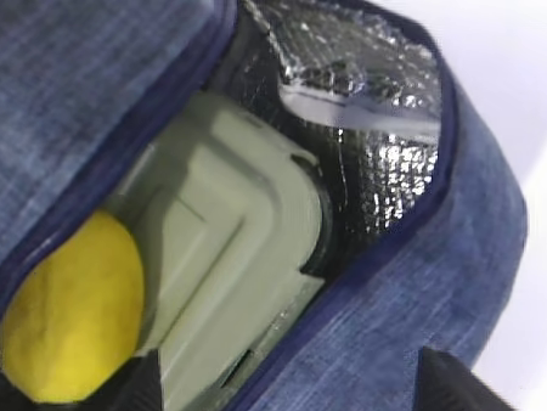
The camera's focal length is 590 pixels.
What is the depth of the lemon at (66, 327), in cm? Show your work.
Actual size ≈ 6.0 cm
Opposite edges: (12, 383), (139, 255)
Apparent size = sqrt((139 - 12)^2 + (383 - 255)^2) = 180 px
Distance from the camera = focal length * actual size / apparent size = 590 * 6.0 / 180 = 19.7 cm
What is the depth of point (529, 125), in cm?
23.4
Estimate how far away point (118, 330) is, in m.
0.203
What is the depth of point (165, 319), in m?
0.219
